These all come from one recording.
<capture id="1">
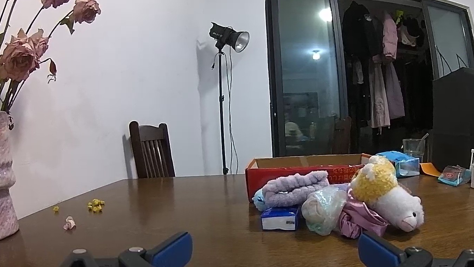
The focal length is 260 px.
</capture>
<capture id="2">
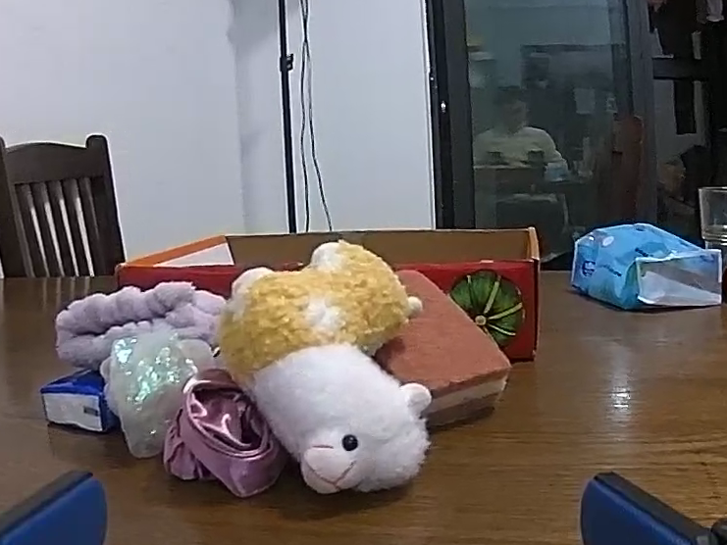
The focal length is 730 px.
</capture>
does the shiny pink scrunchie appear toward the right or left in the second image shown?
Left
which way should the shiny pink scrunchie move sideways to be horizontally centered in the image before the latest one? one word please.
Left
